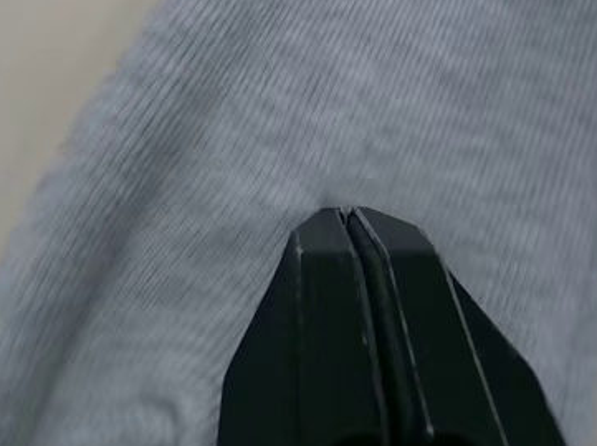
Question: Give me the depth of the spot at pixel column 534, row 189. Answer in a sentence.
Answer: The camera depth at the spot at pixel column 534, row 189 is 96 millimeters.

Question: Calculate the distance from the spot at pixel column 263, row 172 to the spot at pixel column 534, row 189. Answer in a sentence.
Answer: The direct distance between the spot at pixel column 263, row 172 and the spot at pixel column 534, row 189 works out to 40 millimeters.

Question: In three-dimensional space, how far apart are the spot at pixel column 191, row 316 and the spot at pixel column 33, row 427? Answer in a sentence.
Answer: The 3D distance between the spot at pixel column 191, row 316 and the spot at pixel column 33, row 427 comes to 23 millimeters.

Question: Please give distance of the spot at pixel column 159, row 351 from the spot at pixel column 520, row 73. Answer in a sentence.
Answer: Measured in 3D, the distance from the spot at pixel column 159, row 351 to the spot at pixel column 520, row 73 is 67 millimeters.

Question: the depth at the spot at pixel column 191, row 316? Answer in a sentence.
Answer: From where the picture was taken, the spot at pixel column 191, row 316 is about 87 millimeters away.

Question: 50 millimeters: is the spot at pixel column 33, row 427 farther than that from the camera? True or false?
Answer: true

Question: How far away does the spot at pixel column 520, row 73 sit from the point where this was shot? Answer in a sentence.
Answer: The spot at pixel column 520, row 73 is at a depth of 100 millimeters.

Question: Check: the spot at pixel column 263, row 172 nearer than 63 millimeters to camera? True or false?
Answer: false

